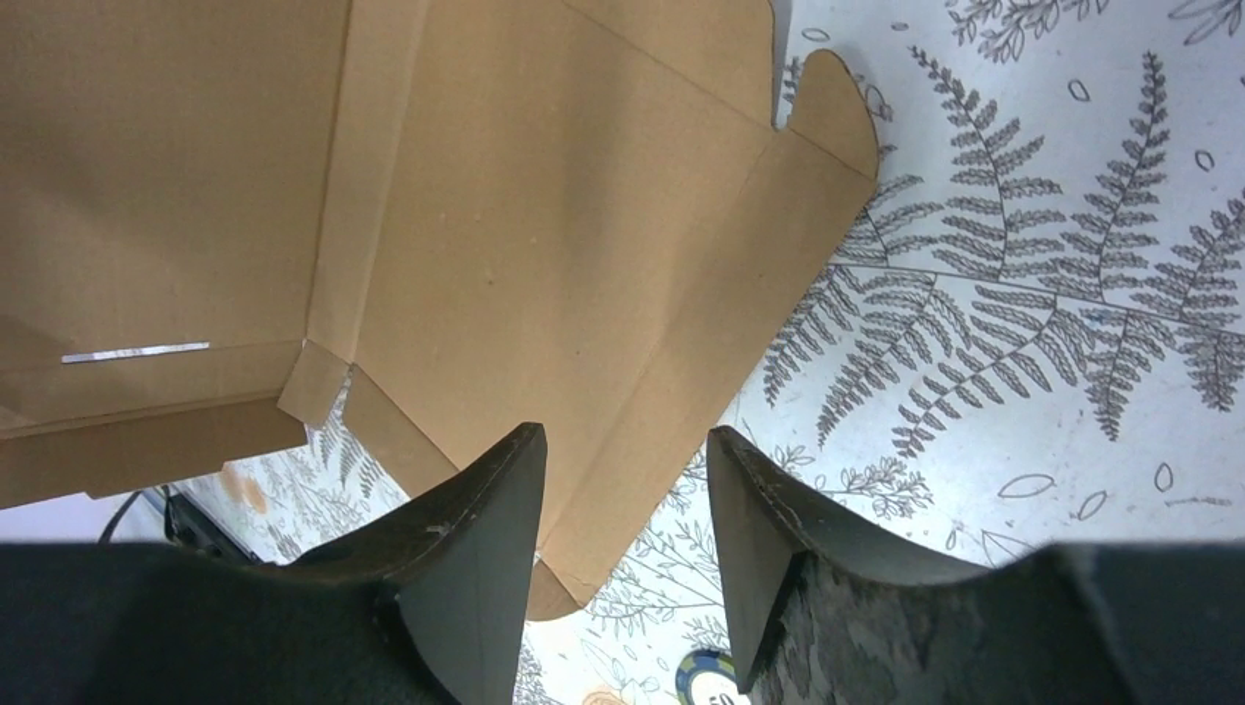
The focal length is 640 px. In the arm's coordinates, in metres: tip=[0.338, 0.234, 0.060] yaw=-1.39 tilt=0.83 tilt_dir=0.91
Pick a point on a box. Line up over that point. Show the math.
Box: pixel (473, 199)
Going straight down, the gripper lands at: (731, 378)
Offset right in the picture ≈ -0.104 m
Offset up in the picture ≈ 0.049 m
Picture right, in the arm's axes = (cos(yaw), sin(yaw)) = (cos(-1.39), sin(-1.39)) = (0.180, -0.984)
Picture up, in the arm's axes = (-sin(yaw), cos(yaw)) = (0.984, 0.180)
Move = offset right × picture right + offset up × picture up = -0.104 × (0.180, -0.984) + 0.049 × (0.984, 0.180) = (0.029, 0.111) m
Target = tip + move = (0.338, 0.234) + (0.029, 0.111) = (0.367, 0.345) m
Distance to move = √(0.029² + 0.111²) = 0.115 m
Lined up before the move (within 0.02 m)? 0.115 ≥ 0.02, so no
